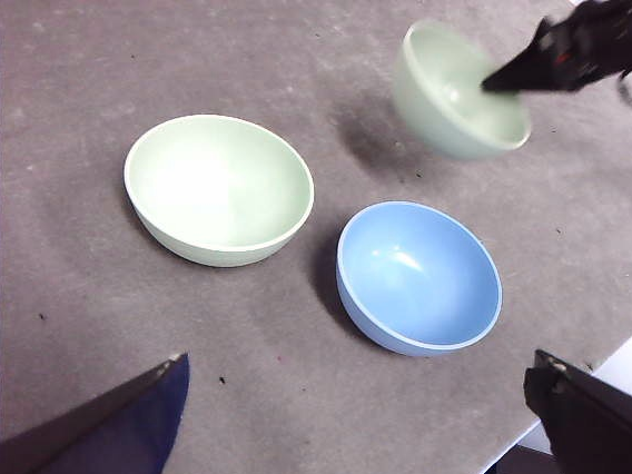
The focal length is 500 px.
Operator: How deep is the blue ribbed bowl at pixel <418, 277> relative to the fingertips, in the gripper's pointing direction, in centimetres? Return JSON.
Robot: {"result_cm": 30}
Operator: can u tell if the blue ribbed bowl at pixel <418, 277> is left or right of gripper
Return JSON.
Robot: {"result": "right"}
